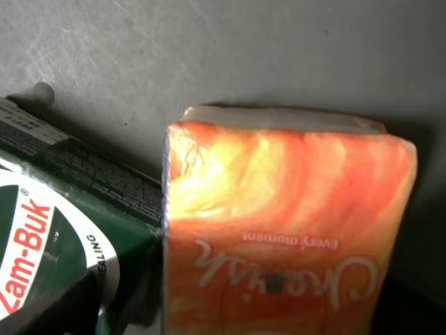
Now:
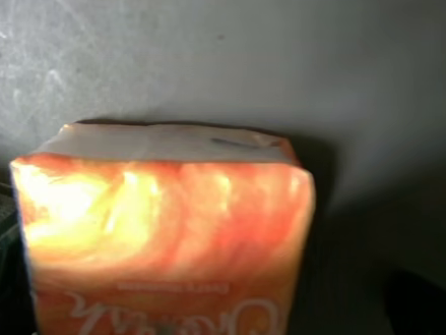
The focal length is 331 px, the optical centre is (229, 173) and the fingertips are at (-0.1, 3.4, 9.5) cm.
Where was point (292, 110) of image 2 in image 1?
[387, 97]
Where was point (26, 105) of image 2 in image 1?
[157, 92]
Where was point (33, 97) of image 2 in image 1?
[163, 86]
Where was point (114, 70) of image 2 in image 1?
[232, 62]
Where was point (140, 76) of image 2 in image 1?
[253, 67]
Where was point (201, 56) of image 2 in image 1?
[307, 49]
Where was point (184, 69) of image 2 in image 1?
[291, 60]
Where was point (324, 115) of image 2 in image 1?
[419, 102]
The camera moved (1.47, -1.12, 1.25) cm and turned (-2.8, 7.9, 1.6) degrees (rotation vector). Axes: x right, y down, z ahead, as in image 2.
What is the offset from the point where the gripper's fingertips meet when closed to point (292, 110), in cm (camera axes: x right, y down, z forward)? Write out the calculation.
Match in image 1: (387, 97)
Lens distortion: small
Corrected for the turn = (387, 97) rotated by (2.8, -7.9, -1.6) degrees = (333, 81)
Parallax in x = 333 - 292 = 41 px
Pixels from centre = 333 - 229 = 104 px
Depth = (focal length · move right - pixels from centre · move ahead) / parallax = (331 · 1.47 - 104 · 1.25) / 41 = (486.57 - 130) / 41 = 356.57 / 41 = 8.7 cm
Right of the camera = (x - centre x) · depth / focal length = (292 - 229) · 8.7 / 331 = 1.7 cm
Down from the camera = (y - centre y) · depth / focal length = (110 - 173) · 8.7 / 331 = -1.7 cm
Offset = (right, down, depth) - fingertips = (1.7, -1.7, 8.7) - (-0.1, 3.4, 9.5) = (1.8, -5.1, -0.8) cm
Between the fingers? no
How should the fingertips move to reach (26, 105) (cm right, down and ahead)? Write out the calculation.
Match in image 1: (157, 92)
Lens distortion: small
Corrected for the turn = (157, 92) rotated by (2.8, -7.9, -1.6) degrees = (103, 74)
Parallax in x = 103 - 26 = 77 px
Pixels from centre = 103 - 229 = -126 px
Depth = (focal length · move right - pixels from centre · move ahead) / parallax = (331 · 1.47 - (-126) · 1.25) / 77 = (486.57 - (-157.5)) / 77 = 644.07 / 77 = 8.4 cm
Right of the camera = (x - centre x) · depth / focal length = (26 - 229) · 8.4 / 331 = -5.2 cm
Down from the camera = (y - centre y) · depth / focal length = (105 - 173) · 8.4 / 331 = -1.7 cm
Offset = (right, down, depth) - fingertips = (-5.2, -1.7, 8.4) - (-0.1, 3.4, 9.5) = (-5.1, -5.1, -1.1) cm
Between the fingers? no
